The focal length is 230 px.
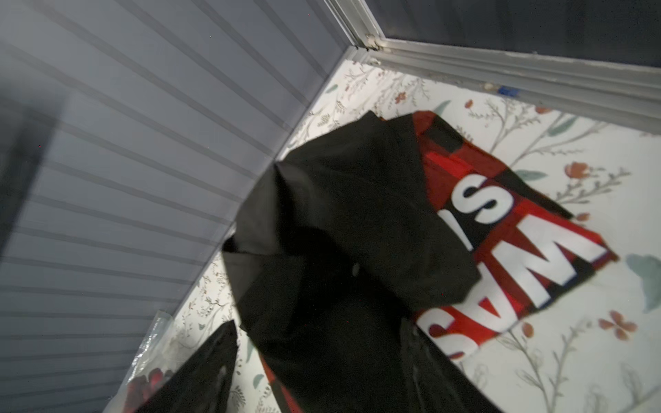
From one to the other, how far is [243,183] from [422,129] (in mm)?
348

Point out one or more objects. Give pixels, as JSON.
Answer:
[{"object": "black shirt", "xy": [339, 215]}]

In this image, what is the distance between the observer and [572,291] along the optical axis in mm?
141

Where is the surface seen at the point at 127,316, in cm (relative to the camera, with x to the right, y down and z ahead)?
(-40.7, 22.4, 48.9)

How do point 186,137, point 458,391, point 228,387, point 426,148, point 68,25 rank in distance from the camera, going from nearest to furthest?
1. point 458,391
2. point 228,387
3. point 426,148
4. point 68,25
5. point 186,137

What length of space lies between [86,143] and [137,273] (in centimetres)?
24.4

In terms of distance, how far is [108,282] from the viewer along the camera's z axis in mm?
435

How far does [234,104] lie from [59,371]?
2.061 ft

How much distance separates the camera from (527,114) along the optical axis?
18.8cm

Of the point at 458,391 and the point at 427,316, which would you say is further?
the point at 427,316

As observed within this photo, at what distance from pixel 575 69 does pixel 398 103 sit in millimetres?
150

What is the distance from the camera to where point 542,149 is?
174mm

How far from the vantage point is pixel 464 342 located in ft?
0.477

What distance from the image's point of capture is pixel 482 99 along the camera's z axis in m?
0.216

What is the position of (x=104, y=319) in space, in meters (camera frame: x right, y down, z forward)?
(-0.437, 0.222, 0.468)

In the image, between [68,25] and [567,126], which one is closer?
[567,126]

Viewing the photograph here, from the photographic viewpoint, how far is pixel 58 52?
0.892 ft

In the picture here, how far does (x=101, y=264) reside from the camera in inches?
16.28
